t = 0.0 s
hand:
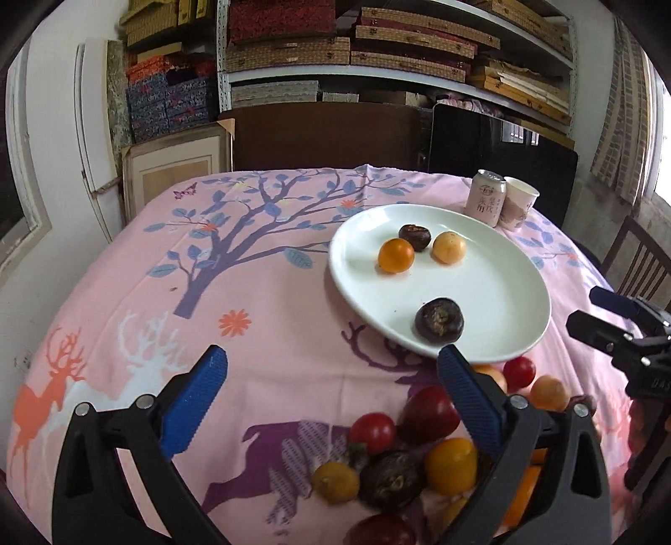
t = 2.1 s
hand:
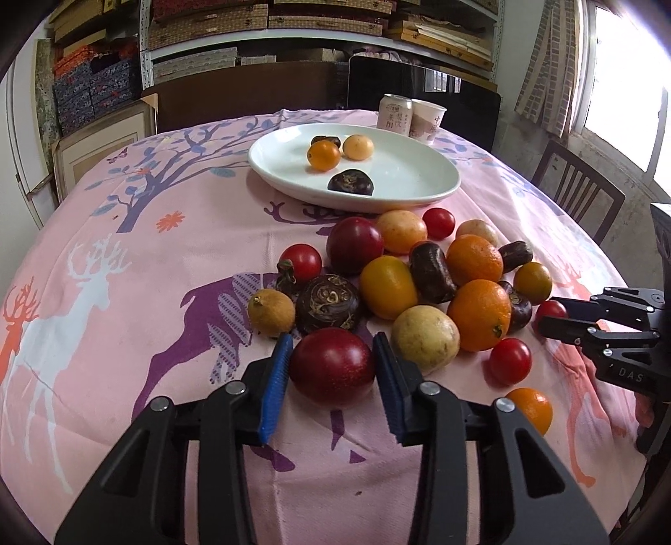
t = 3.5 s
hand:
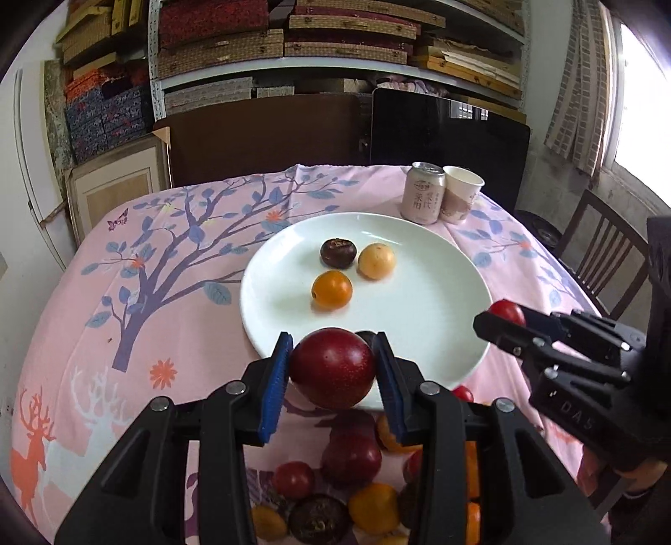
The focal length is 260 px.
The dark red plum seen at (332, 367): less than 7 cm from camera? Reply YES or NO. NO
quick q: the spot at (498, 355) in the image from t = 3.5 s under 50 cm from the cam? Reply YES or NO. YES
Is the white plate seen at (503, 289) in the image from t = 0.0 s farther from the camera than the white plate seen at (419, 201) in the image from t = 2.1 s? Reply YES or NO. YES
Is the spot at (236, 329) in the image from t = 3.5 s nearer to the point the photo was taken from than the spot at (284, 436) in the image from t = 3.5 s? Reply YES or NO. NO
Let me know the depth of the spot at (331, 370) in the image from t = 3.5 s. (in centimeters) 9.7 cm
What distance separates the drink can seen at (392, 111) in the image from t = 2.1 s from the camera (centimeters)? 39.2 cm
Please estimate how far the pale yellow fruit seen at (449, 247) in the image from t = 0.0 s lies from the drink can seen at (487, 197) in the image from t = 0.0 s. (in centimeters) 16.8 cm
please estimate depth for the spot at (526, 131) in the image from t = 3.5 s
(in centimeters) 96.1 cm
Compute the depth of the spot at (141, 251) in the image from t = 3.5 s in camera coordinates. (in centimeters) 32.7 cm
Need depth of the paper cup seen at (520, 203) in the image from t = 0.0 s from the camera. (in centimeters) 34.3 cm
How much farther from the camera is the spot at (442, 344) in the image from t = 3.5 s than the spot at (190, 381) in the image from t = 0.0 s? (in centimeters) 15.3 cm
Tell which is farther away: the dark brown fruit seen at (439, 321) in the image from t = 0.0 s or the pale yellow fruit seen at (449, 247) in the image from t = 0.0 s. The pale yellow fruit
